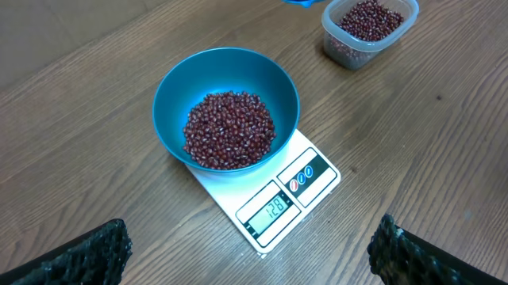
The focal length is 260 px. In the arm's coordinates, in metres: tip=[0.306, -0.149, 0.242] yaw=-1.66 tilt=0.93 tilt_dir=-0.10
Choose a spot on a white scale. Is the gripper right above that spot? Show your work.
White scale: pixel (267, 197)
Spot straight below the gripper: (250, 261)
Error right in the picture ≈ 0.020 m
Error up in the picture ≈ 0.075 m
Picture right, in the arm's axes = (cos(yaw), sin(yaw)) = (cos(-1.66), sin(-1.66)) = (-0.089, -0.996)
Picture up, in the arm's axes = (-sin(yaw), cos(yaw)) = (0.996, -0.089)
Move = error right × picture right + error up × picture up = 0.020 × (-0.089, -0.996) + 0.075 × (0.996, -0.089) = (0.073, -0.027) m
Target = tip + move = (0.306, -0.149) + (0.073, -0.027) = (0.379, -0.176) m
Distance to move = √(0.073² + (-0.027)²) = 0.078 m
Lined up (within 0.02 m)? 0.078 ≥ 0.02, so no
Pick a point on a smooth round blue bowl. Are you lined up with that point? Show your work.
Smooth round blue bowl: pixel (223, 70)
Spot straight below the gripper: (250, 261)
Error right in the picture ≈ -0.042 m
Error up in the picture ≈ 0.238 m
Picture right, in the arm's axes = (cos(yaw), sin(yaw)) = (cos(-1.66), sin(-1.66)) = (-0.089, -0.996)
Picture up, in the arm's axes = (-sin(yaw), cos(yaw)) = (0.996, -0.089)
Move = error right × picture right + error up × picture up = -0.042 × (-0.089, -0.996) + 0.238 × (0.996, -0.089) = (0.241, 0.021) m
Target = tip + move = (0.306, -0.149) + (0.241, 0.021) = (0.547, -0.128) m
Distance to move = √(0.241² + 0.021²) = 0.242 m
Lined up (within 0.02 m)? 0.242 ≥ 0.02, so no
